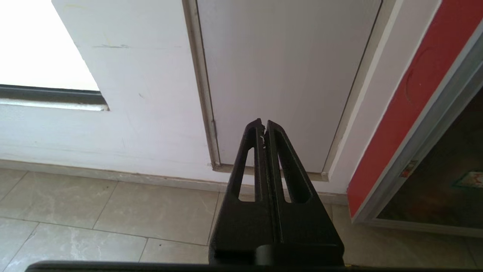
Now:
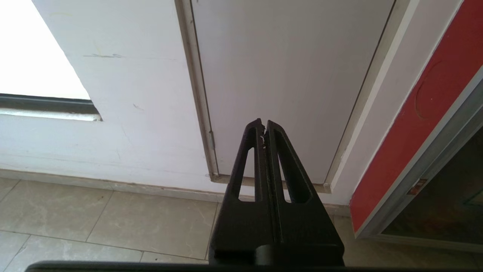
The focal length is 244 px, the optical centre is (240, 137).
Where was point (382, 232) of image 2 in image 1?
[377, 216]
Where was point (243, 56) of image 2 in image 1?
[244, 46]
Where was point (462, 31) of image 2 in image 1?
[446, 19]
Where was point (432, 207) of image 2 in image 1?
[423, 190]
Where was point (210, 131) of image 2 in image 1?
[213, 120]
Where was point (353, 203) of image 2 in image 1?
[350, 191]
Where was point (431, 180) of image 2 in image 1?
[421, 162]
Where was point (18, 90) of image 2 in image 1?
[28, 81]
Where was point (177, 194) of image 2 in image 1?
[180, 184]
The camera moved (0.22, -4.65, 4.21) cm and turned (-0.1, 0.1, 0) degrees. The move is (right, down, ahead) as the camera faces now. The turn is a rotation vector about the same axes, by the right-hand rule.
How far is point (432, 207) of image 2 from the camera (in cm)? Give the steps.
Match in image 1: (423, 190)
Lens distortion: small
Corrected for the turn = (423, 190) rotated by (0.1, -0.1, 0) degrees = (422, 189)
Parallax in y = 189 - 207 = -18 px
Pixels from centre = 189 - 137 = 52 px
Depth = (focal length × move down - pixels from centre × move ahead) / parallax = (244 × (-4.65) - 52 × 4.21) / (-18) = (-1134.6 - 218.92) / (-18) = -1353.52 / (-18) = 75.2 cm
